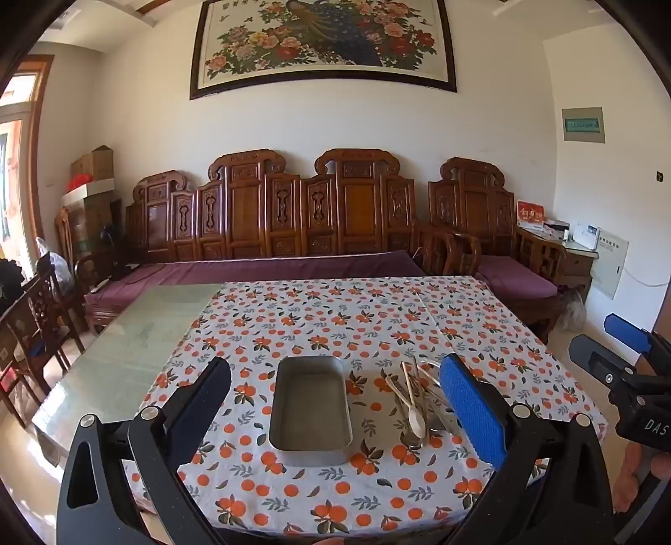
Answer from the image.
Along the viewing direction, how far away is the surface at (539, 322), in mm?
1133 mm
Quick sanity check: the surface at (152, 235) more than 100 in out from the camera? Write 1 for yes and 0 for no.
0
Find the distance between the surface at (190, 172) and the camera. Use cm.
144.9 cm
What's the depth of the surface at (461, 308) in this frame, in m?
0.734 m
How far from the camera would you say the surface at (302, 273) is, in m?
1.283 m
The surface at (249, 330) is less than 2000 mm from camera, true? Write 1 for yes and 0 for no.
1
